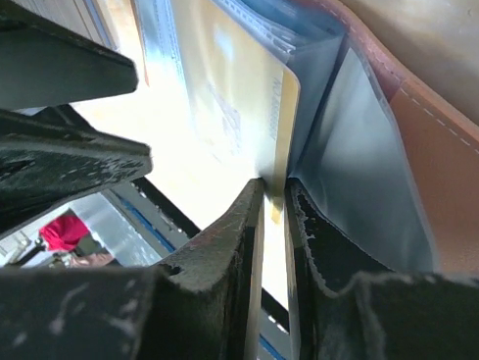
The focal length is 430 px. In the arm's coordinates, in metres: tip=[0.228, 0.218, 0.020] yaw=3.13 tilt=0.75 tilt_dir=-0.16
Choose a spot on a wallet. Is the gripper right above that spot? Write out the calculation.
Wallet: at (437, 200)
Going straight down, the gripper lands at: (275, 186)
Error right in the image ~ 0.051 m
Error up in the image ~ 0.039 m, after correcting for the viewing angle (in raw pixels, the point is below the landing spot)
Image right, in the arm's axes = (cos(yaw), sin(yaw)) = (cos(3.13), sin(3.13)) = (-1.000, 0.012)
Image up, in the arm's axes = (-sin(yaw), cos(yaw)) = (-0.012, -1.000)
Move = error right * image right + error up * image up = 0.051 * (-1.000, 0.012) + 0.039 * (-0.012, -1.000) = (-0.051, -0.038) m
Target = tip + move = (0.228, 0.218) + (-0.051, -0.038) = (0.177, 0.180) m
Distance to move = sqrt((-0.051)**2 + (-0.038)**2) = 0.064 m
Lined up (within 0.02 m)? 0.064 >= 0.02, so no
